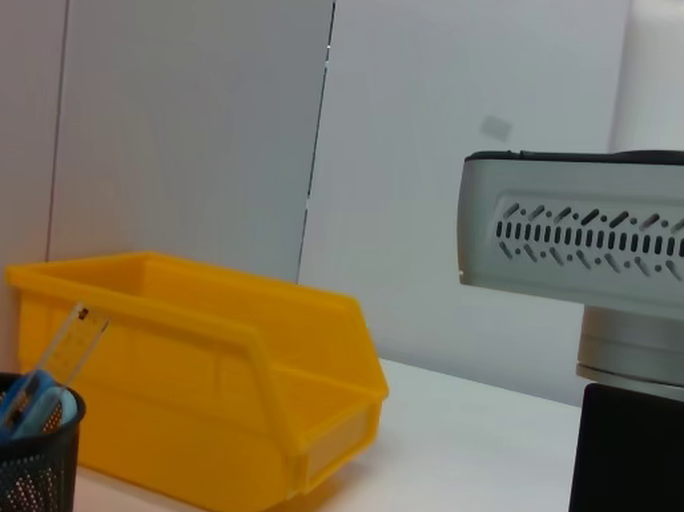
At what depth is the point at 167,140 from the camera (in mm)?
643

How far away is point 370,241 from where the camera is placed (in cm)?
89.1

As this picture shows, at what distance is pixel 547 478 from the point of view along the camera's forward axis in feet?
1.992

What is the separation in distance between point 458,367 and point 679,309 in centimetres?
61.6

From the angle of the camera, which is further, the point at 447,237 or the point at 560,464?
the point at 447,237

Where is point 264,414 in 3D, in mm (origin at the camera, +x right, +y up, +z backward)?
(-43, -88, -449)

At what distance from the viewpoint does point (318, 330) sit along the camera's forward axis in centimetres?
57.3

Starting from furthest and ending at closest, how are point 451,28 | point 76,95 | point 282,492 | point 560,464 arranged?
point 451,28, point 560,464, point 76,95, point 282,492

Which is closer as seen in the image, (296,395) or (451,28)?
(296,395)

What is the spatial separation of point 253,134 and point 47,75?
0.876 ft

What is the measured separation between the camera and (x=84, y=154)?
1.843ft

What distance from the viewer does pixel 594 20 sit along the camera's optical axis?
2.587 ft

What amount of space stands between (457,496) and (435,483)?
0.81 inches

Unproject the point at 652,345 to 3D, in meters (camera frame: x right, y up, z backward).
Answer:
(0.111, -0.032, -0.289)

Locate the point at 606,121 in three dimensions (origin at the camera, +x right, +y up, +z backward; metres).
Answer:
(0.259, 0.132, -0.797)

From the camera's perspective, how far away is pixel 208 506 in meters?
0.480

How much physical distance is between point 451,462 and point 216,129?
0.341m

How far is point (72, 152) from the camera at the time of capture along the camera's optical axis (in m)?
0.550

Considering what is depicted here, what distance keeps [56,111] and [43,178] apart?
45mm

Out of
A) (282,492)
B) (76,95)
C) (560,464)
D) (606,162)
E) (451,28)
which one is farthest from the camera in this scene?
(451,28)

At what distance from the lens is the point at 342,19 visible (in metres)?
0.869

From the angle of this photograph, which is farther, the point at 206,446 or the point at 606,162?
the point at 206,446

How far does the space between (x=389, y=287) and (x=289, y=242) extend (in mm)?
120
